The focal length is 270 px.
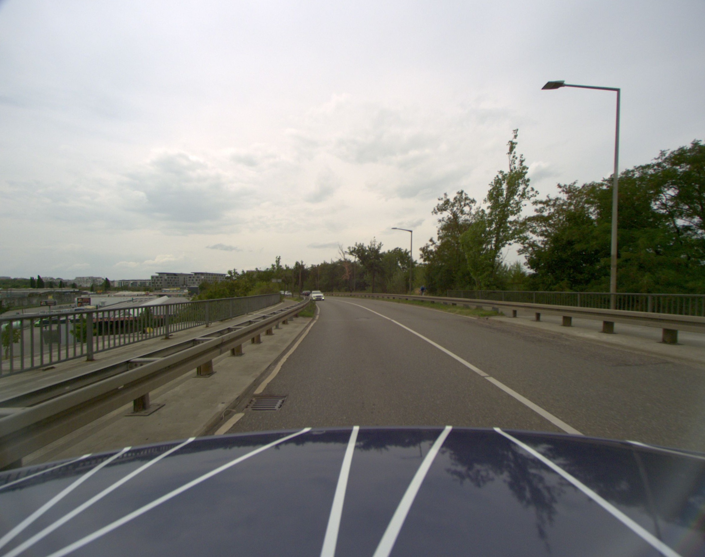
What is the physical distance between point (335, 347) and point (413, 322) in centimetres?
499

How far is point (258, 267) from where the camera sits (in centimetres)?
7908

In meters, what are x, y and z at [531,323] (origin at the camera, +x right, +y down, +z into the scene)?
(6.31, 1.58, 9.44)

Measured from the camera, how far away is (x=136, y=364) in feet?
18.8

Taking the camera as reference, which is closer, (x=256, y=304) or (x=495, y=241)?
(x=256, y=304)

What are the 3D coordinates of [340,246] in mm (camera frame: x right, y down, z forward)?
(-2143, -5778, 50264)

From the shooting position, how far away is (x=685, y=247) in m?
11.1

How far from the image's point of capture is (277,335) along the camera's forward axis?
905cm

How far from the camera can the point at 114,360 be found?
19.9ft

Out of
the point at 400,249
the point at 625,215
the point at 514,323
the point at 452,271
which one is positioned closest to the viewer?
the point at 514,323

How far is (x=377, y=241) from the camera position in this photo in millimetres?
39994

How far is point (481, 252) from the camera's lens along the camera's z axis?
18.7m

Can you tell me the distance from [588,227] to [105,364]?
18807mm

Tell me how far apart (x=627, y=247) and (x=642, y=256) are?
319 centimetres

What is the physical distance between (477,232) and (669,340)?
44.1ft

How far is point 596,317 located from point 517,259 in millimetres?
32363

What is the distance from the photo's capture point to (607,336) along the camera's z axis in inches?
269

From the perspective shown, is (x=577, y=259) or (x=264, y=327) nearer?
(x=264, y=327)

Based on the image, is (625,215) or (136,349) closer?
(136,349)

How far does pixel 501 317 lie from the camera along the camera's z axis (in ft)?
37.5

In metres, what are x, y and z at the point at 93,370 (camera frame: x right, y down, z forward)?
(-4.98, 1.77, 5.29)

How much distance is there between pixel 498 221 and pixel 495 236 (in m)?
1.01

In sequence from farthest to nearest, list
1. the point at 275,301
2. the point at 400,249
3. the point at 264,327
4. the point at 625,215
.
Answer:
the point at 400,249
the point at 275,301
the point at 625,215
the point at 264,327
